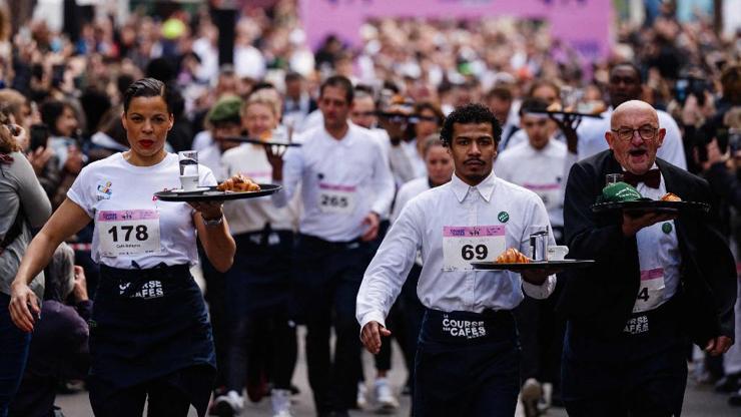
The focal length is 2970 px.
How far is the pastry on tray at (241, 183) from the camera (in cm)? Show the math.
Endpoints: (217, 186), (260, 186)
Real span ~ 19.5 cm
Span in the image = 260 - 217 = 43 px
Depth = focal length * real span / span in the image = 2970 * 19.5 / 43 = 1346.9 cm
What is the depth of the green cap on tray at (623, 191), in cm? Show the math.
Endpoints: (600, 194), (641, 194)
Real span ~ 17.5 cm
Span in the image = 641 - 600 = 41 px
Depth = focal length * real span / span in the image = 2970 * 17.5 / 41 = 1267.7 cm
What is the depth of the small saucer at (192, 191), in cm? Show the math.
Endpoints: (169, 192), (210, 188)
Real span ~ 18.0 cm
Span in the image = sqrt((210 - 169)**2 + (192 - 188)**2) = 41 px
Depth = focal length * real span / span in the image = 2970 * 18.0 / 41 = 1303.9 cm
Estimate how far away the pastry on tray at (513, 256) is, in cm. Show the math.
Endpoints: (495, 259), (530, 259)
Real span ~ 14.8 cm
Span in the image = 530 - 495 = 35 px
Depth = focal length * real span / span in the image = 2970 * 14.8 / 35 = 1255.9 cm
